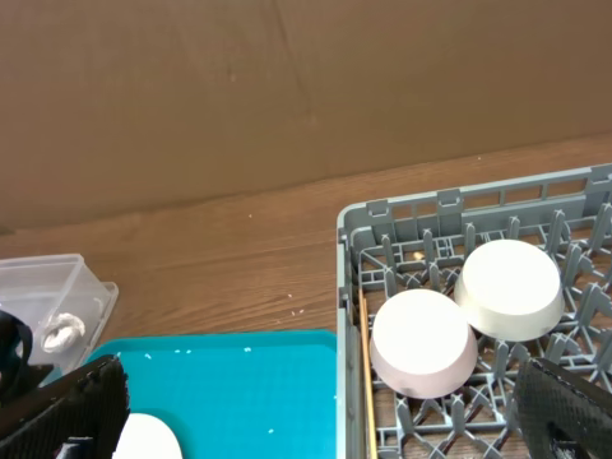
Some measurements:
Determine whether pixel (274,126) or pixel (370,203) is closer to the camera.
Pixel (370,203).
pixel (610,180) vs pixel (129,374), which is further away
Pixel (129,374).
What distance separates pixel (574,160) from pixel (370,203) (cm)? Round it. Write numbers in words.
Thirty-six centimetres.
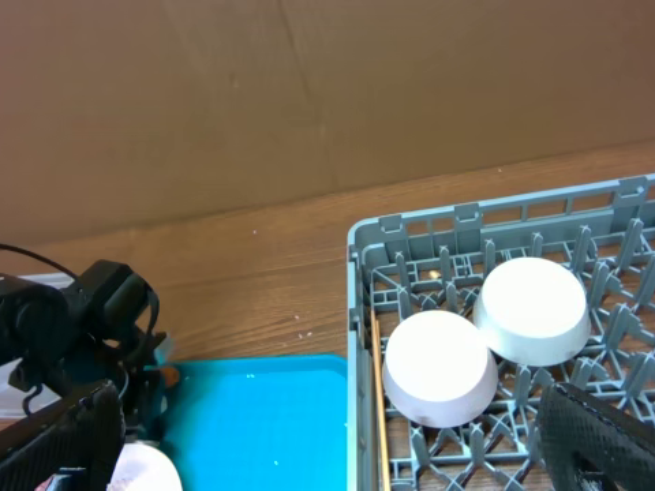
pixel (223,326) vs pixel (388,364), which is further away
Pixel (223,326).
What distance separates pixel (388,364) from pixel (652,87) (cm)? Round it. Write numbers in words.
Fifty-five centimetres.
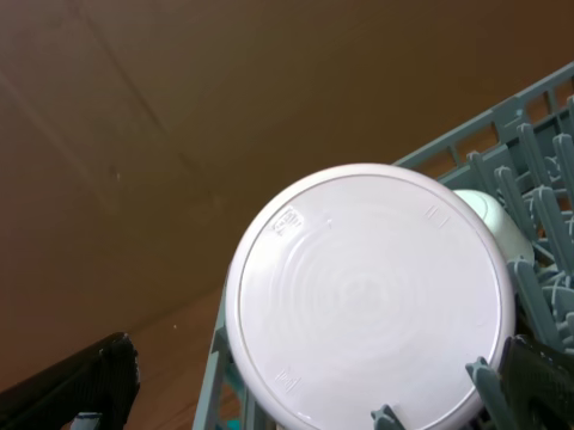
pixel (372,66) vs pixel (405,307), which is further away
Pixel (372,66).
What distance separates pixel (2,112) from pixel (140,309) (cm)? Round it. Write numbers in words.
Thirty-six centimetres.
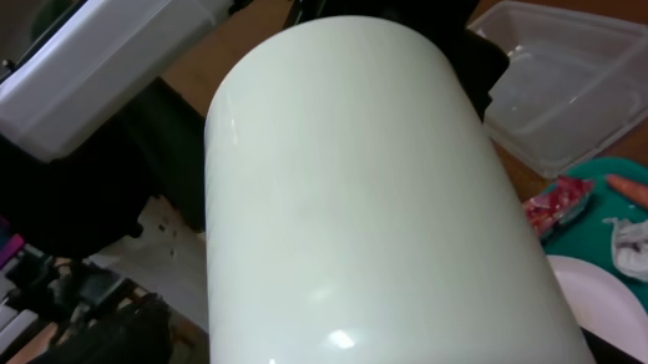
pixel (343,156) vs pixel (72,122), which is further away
Pixel (72,122).
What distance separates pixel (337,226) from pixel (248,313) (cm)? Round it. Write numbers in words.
Two centimetres.
